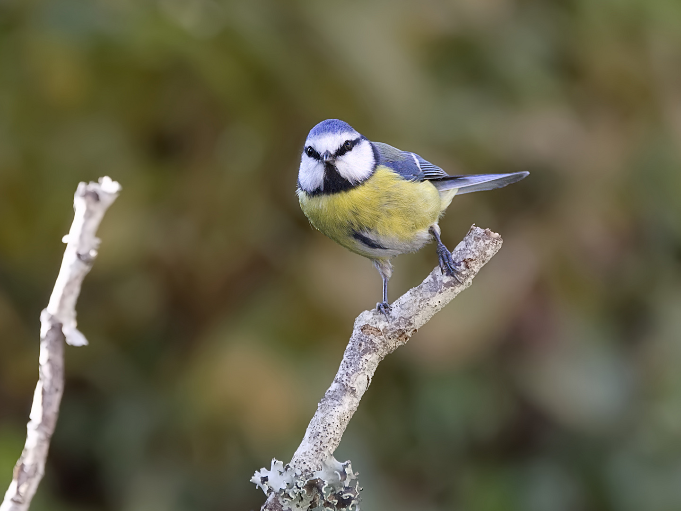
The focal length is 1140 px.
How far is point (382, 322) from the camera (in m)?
0.282
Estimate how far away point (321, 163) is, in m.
0.367
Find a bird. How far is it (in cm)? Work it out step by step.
Position in the image: (379, 197)
Edge pixels: (300, 168), (459, 263)
Span in pixels = sqrt((459 - 300)^2 + (263 - 168)^2) = 185 px
Actual span ≈ 5.9 cm
Depth = focal length * actual span / span in pixels = 1140 * 5.9 / 185 = 36.4 cm
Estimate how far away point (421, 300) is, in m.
0.285
